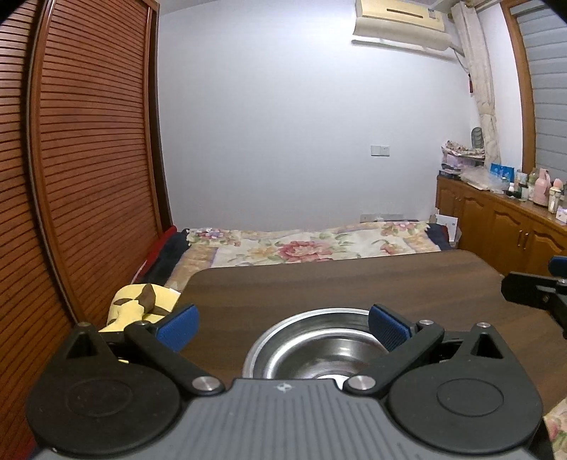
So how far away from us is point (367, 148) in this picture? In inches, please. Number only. 80.2
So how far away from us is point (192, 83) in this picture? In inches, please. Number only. 72.0
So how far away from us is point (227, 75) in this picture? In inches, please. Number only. 71.2
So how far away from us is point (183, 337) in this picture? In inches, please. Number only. 4.7
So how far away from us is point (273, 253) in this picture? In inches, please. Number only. 50.6
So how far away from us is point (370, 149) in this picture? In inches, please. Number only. 80.3
